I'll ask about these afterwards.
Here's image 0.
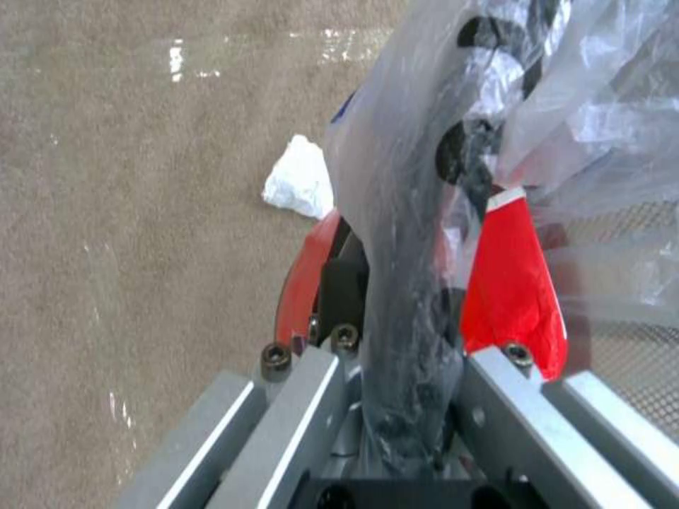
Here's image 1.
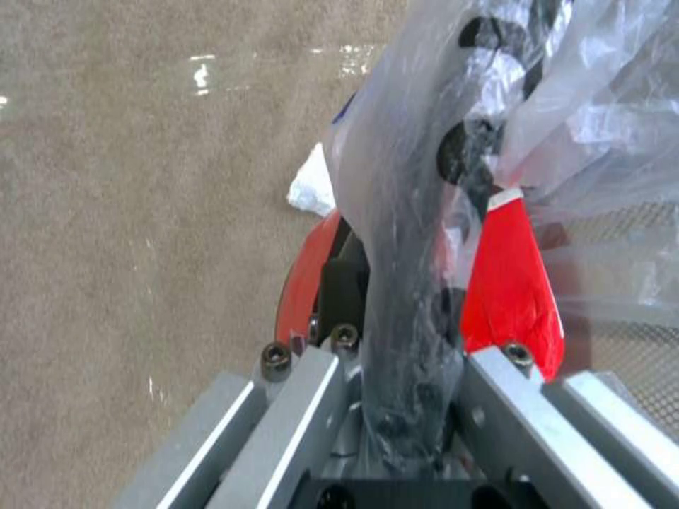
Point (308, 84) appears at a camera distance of 54 centimetres.
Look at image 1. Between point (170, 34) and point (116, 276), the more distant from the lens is point (170, 34).
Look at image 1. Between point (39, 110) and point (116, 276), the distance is 17 centimetres.
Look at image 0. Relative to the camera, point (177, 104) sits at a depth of 44 centimetres.
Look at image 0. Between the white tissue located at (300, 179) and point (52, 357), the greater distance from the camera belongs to the white tissue located at (300, 179).
